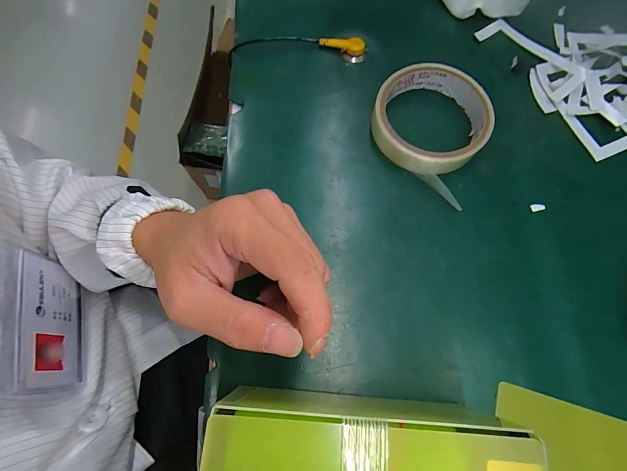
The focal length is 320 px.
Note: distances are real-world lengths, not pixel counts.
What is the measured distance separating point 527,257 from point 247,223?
21.2 centimetres

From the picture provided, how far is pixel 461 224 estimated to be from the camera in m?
0.248

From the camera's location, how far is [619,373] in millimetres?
217

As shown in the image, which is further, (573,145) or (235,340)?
(573,145)

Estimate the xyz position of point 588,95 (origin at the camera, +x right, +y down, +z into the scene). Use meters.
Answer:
(0.237, -0.120, 0.279)

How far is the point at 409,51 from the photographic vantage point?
30.6 cm

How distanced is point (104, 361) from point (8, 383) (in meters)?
0.097

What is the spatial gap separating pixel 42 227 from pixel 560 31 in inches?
19.16

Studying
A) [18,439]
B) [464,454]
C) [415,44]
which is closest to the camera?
[464,454]

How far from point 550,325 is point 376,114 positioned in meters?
0.199

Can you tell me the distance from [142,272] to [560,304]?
29.2 cm

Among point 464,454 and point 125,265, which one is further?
point 125,265

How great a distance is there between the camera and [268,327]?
0.147 metres

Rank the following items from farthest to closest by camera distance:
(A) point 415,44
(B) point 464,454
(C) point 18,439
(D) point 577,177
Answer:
1. (A) point 415,44
2. (D) point 577,177
3. (C) point 18,439
4. (B) point 464,454

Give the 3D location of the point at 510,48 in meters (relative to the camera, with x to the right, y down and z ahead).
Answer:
(0.183, -0.172, 0.299)

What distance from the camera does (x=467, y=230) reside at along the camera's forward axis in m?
0.247

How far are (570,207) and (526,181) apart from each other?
3.7cm

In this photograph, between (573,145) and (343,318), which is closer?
(343,318)

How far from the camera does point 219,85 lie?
1.011 meters

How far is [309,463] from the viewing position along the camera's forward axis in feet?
0.444

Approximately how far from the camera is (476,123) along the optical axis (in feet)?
0.883

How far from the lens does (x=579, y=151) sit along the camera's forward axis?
10.57 inches

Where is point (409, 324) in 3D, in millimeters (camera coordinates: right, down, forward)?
(66, 61, 223)
